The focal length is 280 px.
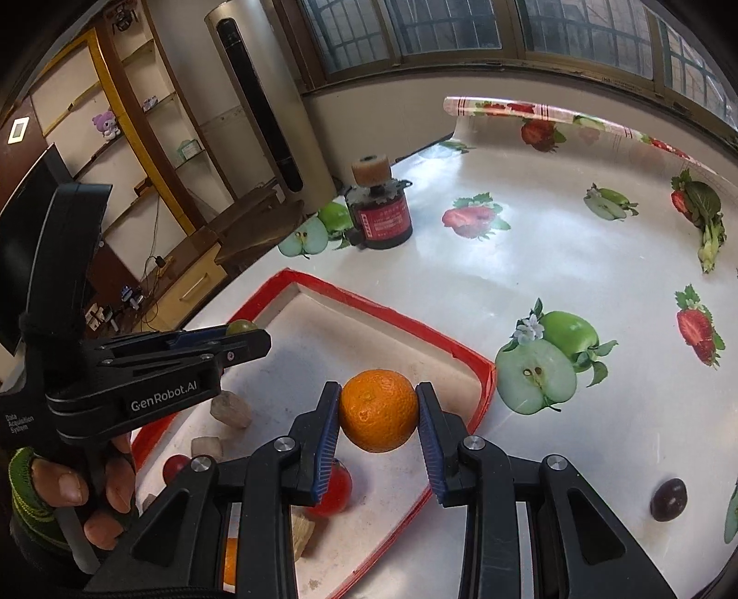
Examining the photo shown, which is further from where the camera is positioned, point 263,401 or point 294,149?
point 294,149

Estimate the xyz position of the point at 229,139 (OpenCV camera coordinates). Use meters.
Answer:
(-1.030, -1.248, 1.503)

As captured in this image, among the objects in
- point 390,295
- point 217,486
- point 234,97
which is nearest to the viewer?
point 217,486

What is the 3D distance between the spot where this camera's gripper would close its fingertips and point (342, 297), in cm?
10.6

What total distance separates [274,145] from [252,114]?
0.271 meters

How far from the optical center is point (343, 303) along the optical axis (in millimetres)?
224

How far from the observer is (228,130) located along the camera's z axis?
1466 mm

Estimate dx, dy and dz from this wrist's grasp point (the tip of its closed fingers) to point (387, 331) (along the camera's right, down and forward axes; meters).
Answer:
(0.007, -0.026, 0.079)

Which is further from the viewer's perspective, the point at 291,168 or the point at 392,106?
the point at 291,168

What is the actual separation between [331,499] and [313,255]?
0.240 meters

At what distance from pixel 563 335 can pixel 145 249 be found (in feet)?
7.156

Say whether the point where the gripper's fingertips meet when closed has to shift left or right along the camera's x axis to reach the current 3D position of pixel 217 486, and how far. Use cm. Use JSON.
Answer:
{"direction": "left", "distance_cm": 4.7}

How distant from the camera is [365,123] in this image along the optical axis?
142.4 cm

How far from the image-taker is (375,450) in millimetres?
106

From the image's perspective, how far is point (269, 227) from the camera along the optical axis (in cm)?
101.7

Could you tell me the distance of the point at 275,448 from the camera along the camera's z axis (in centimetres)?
7.5

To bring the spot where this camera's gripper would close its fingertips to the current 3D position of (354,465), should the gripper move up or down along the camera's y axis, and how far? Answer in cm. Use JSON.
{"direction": "down", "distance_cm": 5.5}

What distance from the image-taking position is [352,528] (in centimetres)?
13.3

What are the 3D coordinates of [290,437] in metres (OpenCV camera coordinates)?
(-0.027, 0.038, 0.081)

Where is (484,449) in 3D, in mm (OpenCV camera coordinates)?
(32, 40, 74)

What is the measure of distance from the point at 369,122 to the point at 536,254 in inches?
63.87

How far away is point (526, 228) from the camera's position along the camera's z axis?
0.251 metres

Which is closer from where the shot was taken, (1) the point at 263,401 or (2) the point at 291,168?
(1) the point at 263,401

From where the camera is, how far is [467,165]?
355 millimetres

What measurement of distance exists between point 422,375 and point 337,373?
0.061 m

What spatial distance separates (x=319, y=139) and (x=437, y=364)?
2116 millimetres

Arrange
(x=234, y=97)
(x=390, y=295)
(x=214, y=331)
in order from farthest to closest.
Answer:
1. (x=234, y=97)
2. (x=390, y=295)
3. (x=214, y=331)
